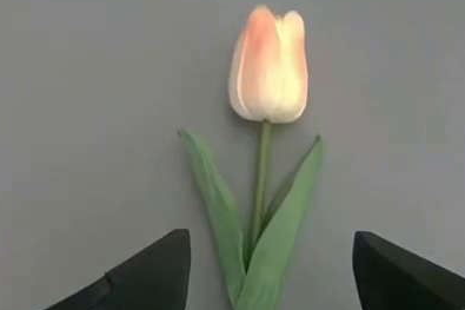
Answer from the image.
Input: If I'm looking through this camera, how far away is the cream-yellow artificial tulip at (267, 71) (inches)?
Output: about 6 inches
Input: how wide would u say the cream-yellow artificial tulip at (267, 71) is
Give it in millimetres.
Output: about 30 millimetres
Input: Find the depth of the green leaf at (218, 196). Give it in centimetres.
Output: about 15 centimetres
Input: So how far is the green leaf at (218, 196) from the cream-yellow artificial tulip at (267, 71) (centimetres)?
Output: about 5 centimetres
